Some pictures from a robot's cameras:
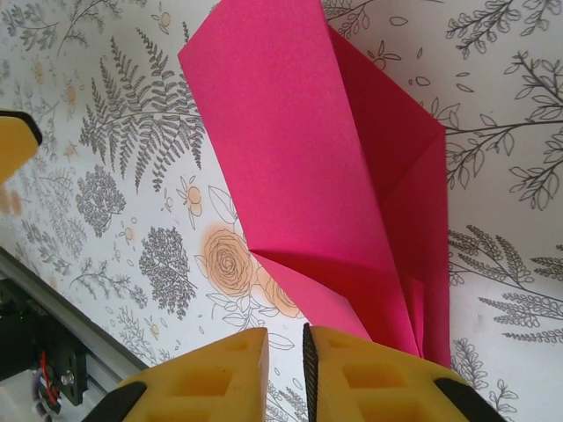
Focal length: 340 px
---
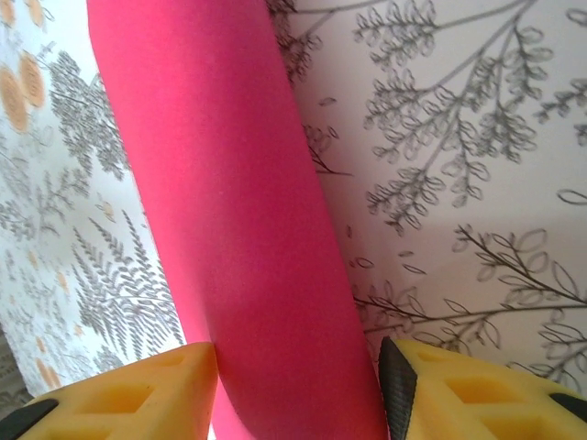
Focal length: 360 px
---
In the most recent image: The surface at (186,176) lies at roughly 7.6 centimetres from the camera.
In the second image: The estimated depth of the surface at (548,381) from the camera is 6.6 centimetres.
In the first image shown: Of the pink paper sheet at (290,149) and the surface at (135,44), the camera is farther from the surface at (135,44).
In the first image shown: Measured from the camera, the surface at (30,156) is 13.9 centimetres away.
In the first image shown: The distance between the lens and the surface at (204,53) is 13.7 centimetres.
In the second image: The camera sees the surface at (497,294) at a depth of 8.2 centimetres.
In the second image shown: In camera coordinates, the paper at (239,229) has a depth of 7.4 centimetres.
